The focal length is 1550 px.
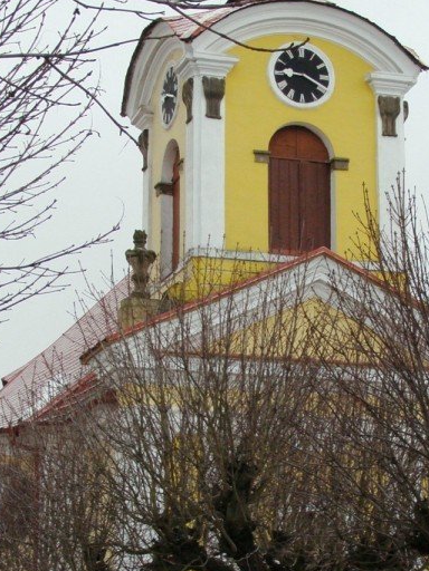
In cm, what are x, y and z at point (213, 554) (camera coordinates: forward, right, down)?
(1954, -1, 342)

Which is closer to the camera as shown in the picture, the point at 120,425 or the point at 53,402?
the point at 120,425

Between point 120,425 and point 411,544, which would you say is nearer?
point 411,544

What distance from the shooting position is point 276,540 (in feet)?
58.6

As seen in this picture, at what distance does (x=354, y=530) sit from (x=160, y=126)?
22.8 metres

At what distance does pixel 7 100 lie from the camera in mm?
7505

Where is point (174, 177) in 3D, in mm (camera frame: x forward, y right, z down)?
(37929, -964, -2621)

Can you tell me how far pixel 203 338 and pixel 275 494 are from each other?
116 inches

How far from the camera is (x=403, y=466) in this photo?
1631 cm

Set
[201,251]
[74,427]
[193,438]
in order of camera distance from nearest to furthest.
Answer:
1. [193,438]
2. [74,427]
3. [201,251]

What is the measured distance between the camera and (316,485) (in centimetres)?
1769

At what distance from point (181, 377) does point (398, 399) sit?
6.39 metres

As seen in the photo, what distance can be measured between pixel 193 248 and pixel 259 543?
14.0 m

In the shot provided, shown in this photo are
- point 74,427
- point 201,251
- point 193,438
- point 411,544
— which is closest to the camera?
point 411,544

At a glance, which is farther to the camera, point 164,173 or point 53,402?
point 164,173

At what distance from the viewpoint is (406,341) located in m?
16.2

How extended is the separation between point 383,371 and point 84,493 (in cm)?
809

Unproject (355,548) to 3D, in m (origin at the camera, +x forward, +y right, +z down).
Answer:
(17.07, 1.57, 2.92)

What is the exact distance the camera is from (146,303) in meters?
31.4

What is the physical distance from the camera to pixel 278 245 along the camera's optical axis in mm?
35687

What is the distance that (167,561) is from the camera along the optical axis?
20.7 meters

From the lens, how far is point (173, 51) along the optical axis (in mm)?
37158

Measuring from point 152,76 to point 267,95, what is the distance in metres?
3.54
